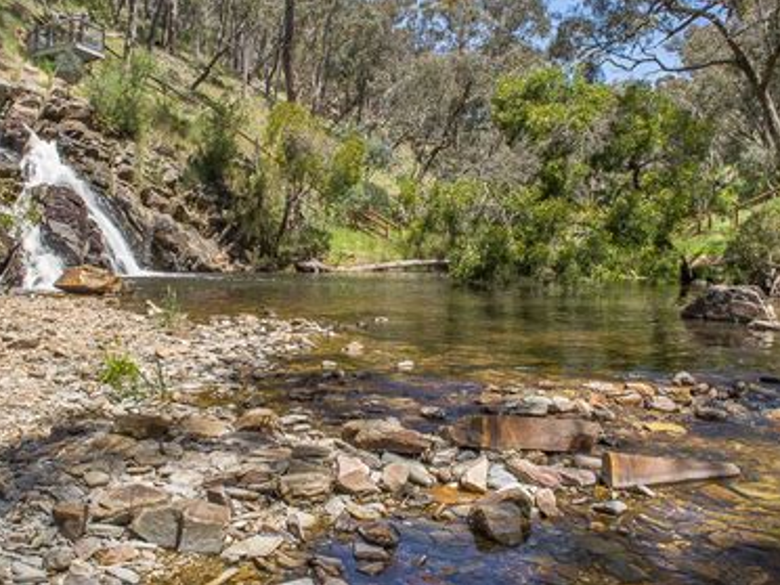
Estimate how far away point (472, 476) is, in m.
4.898
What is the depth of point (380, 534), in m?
4.121
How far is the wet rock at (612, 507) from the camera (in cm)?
459.4
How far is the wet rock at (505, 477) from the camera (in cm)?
502.9
